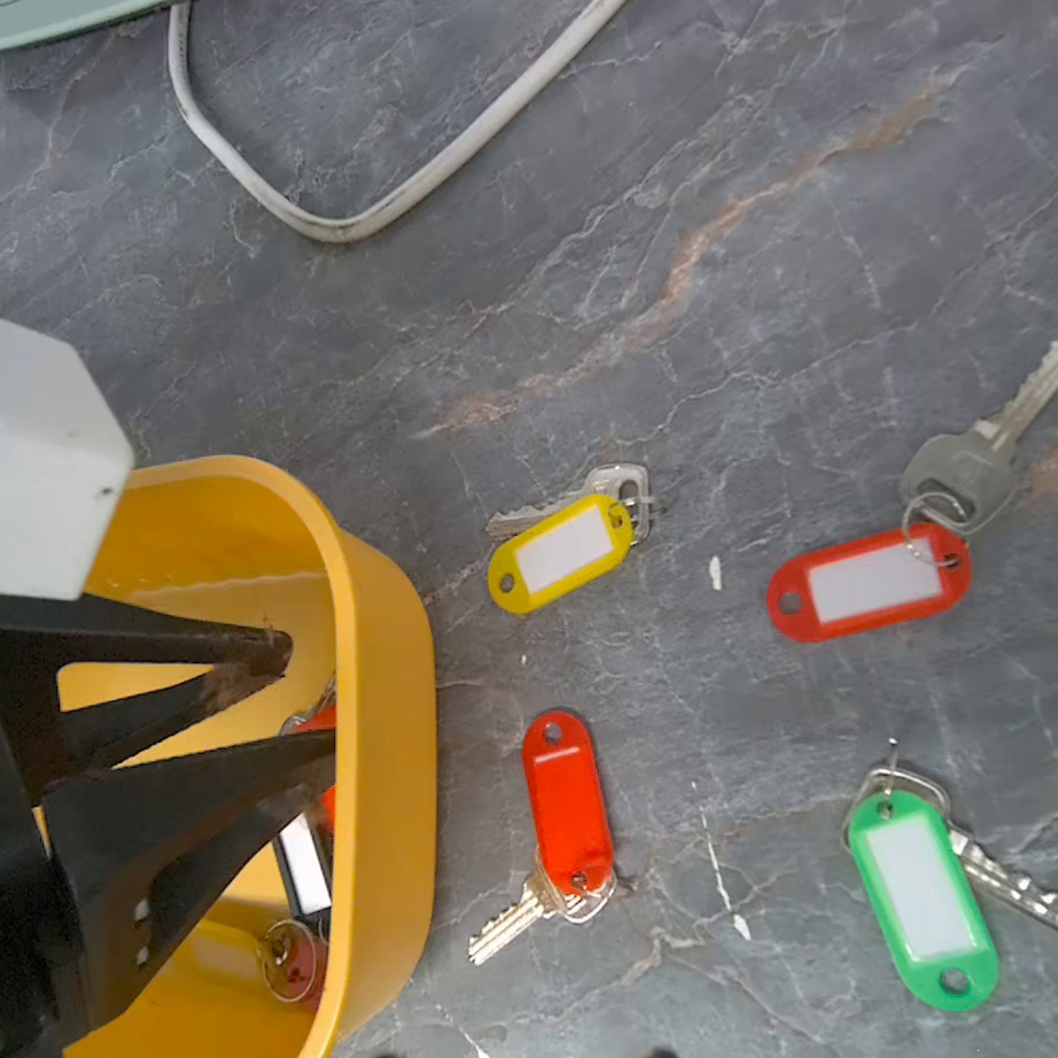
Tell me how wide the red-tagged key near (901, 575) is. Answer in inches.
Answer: 0.9in.
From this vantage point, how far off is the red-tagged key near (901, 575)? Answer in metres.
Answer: 0.197m.
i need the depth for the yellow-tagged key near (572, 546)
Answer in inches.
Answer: 9.2in.
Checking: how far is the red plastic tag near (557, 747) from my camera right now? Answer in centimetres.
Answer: 22.9cm.
